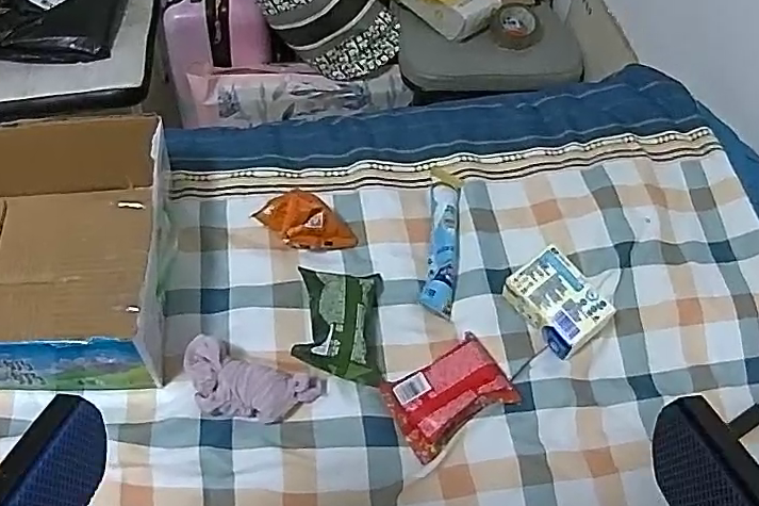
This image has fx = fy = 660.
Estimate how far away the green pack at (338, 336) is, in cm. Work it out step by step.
Actual size ≈ 9.5 cm
Edge pixels: (336, 376), (343, 275)
Apparent size = √((343 − 336)² + (376 − 275)²) = 101 px
Depth = focal length × actual size / apparent size = 660 × 9.5 / 101 = 62.1 cm
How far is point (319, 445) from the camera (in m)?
0.549
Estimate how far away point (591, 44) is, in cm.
137.6
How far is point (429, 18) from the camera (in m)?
1.398
